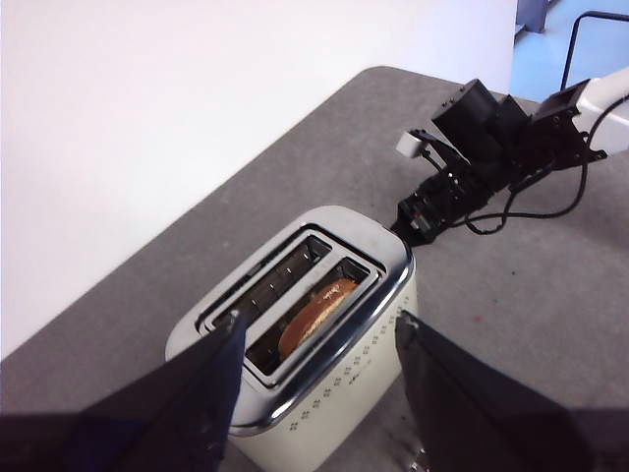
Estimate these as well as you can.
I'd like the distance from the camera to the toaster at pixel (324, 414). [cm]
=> 42.0
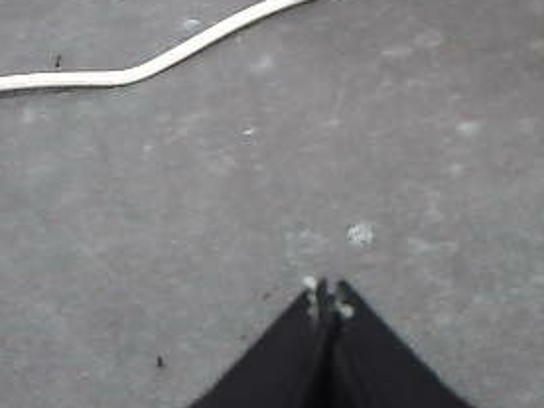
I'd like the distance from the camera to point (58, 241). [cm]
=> 37.2
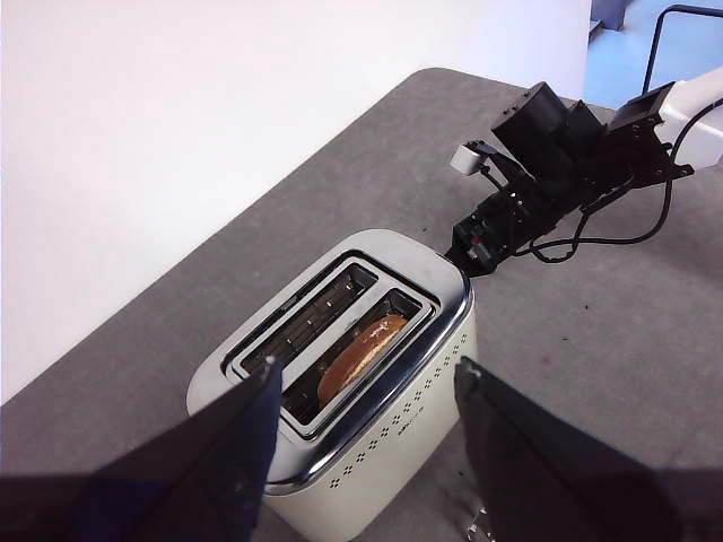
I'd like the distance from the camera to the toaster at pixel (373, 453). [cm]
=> 41.0
